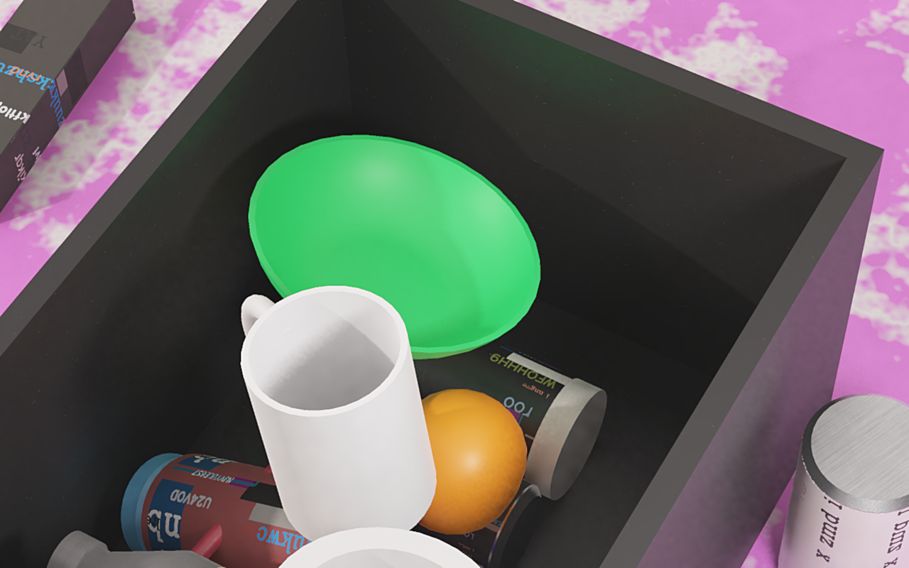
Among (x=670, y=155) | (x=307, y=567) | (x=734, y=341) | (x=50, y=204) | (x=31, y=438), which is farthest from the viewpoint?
(x=50, y=204)

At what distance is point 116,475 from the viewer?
3.670 ft

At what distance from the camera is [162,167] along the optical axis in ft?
3.370

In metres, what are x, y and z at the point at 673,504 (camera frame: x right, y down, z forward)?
(0.090, 0.090, 0.911)

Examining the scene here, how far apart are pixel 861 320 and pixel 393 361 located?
35.5 cm

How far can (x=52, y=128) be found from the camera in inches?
51.88

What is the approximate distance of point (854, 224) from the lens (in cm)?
103.0

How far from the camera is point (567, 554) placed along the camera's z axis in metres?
1.145

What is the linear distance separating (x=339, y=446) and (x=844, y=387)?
377 mm

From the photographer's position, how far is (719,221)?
1.103 metres

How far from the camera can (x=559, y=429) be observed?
1.120 m

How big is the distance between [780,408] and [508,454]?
13.0 cm

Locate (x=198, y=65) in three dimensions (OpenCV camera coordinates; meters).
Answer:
(-0.156, -0.133, 1.354)

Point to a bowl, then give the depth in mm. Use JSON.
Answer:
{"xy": [398, 237], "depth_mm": 1106}

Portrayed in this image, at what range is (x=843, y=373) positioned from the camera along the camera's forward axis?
121.2 cm

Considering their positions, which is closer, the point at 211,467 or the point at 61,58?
the point at 211,467

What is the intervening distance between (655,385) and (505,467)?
0.178 meters

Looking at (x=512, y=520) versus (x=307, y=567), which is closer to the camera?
(x=307, y=567)
